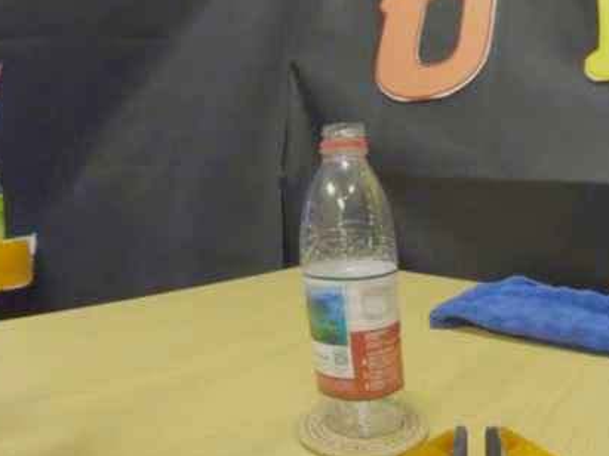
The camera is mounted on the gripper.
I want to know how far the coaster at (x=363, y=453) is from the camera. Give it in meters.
Approximately 0.267 meters.

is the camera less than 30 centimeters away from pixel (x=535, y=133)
No.

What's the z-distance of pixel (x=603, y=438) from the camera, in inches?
9.3 inches.

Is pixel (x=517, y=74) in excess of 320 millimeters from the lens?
Yes.

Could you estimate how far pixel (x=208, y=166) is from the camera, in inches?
Depth: 45.6 inches.

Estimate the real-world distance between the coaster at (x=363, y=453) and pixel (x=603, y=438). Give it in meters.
That's roughly 0.160 meters.

